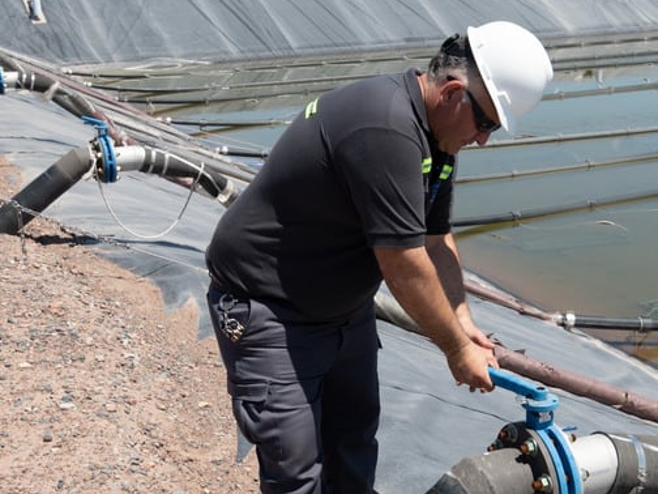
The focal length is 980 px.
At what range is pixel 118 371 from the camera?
5.12 m

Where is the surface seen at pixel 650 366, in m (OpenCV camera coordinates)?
(2.61, 0.96, 7.69)

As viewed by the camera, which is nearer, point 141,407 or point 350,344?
point 350,344

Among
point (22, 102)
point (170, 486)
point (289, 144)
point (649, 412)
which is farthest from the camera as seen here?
point (22, 102)

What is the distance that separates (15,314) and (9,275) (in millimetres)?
744

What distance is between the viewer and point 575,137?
15.0 meters

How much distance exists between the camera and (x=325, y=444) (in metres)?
3.27

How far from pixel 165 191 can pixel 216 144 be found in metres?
3.94

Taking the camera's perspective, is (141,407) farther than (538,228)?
No

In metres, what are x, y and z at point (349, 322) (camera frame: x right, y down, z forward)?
(0.07, 0.24, 3.15)

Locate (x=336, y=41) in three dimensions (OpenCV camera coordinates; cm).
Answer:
(25, -525, 2575)

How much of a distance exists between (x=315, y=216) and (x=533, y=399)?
833 mm

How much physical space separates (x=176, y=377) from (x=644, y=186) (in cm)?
910

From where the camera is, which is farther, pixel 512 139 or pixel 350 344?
pixel 512 139

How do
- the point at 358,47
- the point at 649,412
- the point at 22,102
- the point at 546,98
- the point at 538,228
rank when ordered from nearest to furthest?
the point at 649,412, the point at 538,228, the point at 22,102, the point at 546,98, the point at 358,47

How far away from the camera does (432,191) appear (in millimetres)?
3102

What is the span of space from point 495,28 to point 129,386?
9.55 ft

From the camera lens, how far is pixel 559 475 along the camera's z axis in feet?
8.54

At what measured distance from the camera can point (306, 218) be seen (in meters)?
2.94

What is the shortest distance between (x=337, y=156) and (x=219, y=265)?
56 cm

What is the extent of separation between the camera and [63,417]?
14.8 ft

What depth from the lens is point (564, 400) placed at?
18.6 feet

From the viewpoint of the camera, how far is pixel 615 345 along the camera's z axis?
8.20m
